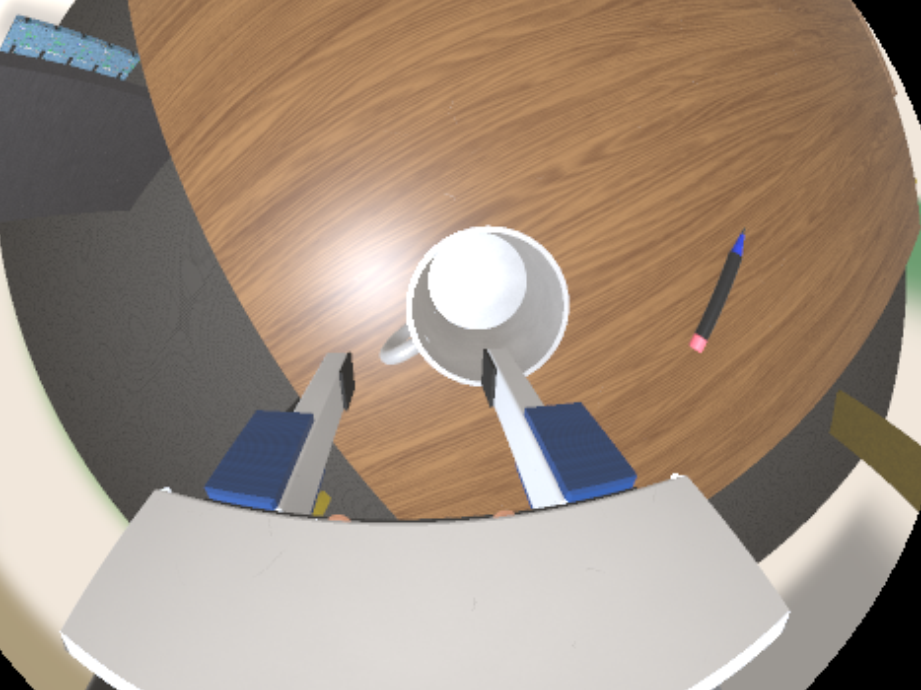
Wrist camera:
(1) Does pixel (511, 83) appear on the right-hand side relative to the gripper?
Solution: yes
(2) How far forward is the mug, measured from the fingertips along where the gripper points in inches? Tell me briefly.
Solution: Roughly 4.4 in.
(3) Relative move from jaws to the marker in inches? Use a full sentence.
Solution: It needs 11.3 in to the right, 0.9 in up and 2.9 in forward.
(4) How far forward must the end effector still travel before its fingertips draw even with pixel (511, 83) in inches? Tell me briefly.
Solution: 4.8 in ahead.
